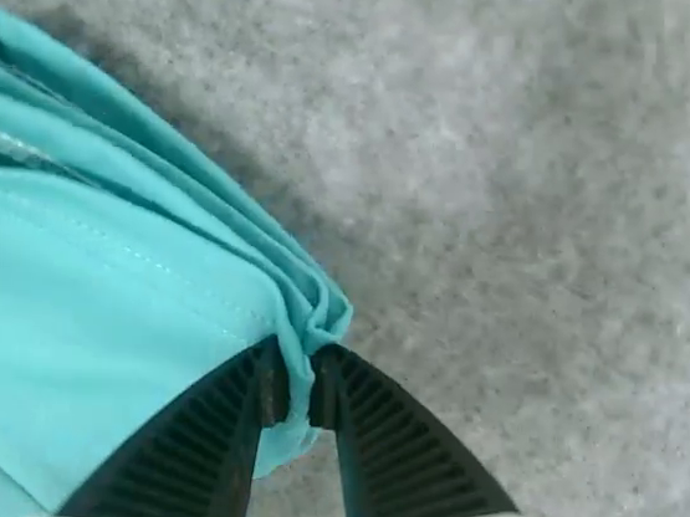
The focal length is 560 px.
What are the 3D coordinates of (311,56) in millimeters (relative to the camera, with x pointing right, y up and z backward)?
(-8, 48, -135)

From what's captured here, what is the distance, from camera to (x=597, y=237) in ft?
0.55

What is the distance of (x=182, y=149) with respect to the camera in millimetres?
120

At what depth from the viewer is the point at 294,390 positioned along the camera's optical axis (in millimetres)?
124

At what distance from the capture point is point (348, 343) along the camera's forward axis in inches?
6.26

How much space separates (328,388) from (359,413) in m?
0.01

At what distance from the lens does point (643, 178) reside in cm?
16.5

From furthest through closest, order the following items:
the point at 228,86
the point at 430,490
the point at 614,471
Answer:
1. the point at 614,471
2. the point at 228,86
3. the point at 430,490

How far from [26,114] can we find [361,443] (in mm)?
87

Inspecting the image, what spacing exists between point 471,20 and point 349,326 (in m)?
0.09

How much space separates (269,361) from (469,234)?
0.231 ft

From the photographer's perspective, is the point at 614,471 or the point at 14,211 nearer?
the point at 14,211

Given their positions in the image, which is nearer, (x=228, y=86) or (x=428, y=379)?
(x=228, y=86)

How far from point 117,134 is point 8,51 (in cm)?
2.4

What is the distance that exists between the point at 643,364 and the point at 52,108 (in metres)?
0.18

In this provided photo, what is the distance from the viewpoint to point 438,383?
0.556ft

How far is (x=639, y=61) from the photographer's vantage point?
0.15 m

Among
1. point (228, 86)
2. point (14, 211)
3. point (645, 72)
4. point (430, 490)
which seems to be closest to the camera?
point (430, 490)

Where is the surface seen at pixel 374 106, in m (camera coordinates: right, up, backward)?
(0.008, 0.038, -0.142)

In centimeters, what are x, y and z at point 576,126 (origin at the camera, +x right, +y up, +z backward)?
(6.3, 3.6, -15.5)

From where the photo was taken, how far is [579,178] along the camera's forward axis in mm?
160

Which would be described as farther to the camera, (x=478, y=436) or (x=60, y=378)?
(x=478, y=436)

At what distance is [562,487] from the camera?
193 millimetres
